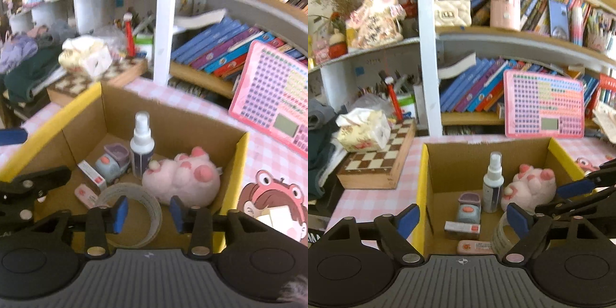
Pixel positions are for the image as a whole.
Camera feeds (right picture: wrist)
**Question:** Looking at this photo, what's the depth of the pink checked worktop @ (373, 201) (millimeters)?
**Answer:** around 335 mm

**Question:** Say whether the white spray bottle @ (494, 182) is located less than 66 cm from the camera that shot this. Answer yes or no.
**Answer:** yes

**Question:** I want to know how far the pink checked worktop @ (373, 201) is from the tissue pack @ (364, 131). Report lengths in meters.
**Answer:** around 0.162 m

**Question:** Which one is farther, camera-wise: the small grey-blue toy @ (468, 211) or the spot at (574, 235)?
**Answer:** the small grey-blue toy @ (468, 211)

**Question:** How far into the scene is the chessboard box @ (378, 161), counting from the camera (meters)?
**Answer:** around 0.372 m

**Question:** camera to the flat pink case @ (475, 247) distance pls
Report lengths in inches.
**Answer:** around 9.3 in

